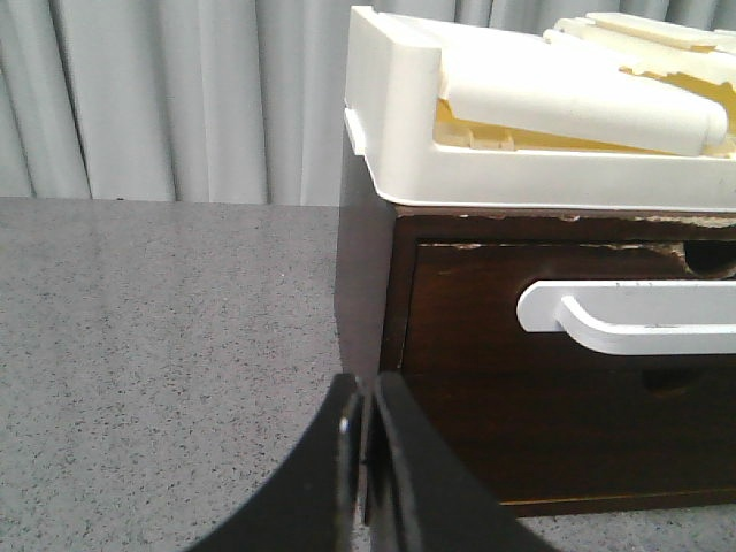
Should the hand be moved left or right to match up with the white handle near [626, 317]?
right
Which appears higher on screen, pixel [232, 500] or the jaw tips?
the jaw tips
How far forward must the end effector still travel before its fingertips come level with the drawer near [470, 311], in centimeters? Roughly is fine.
16
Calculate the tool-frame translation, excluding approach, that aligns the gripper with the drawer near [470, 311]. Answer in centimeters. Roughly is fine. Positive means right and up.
+5, -6
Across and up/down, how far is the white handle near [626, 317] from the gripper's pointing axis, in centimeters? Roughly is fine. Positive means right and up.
+13, -6
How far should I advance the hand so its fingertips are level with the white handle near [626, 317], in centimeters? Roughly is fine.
16
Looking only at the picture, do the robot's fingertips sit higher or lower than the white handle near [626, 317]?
lower
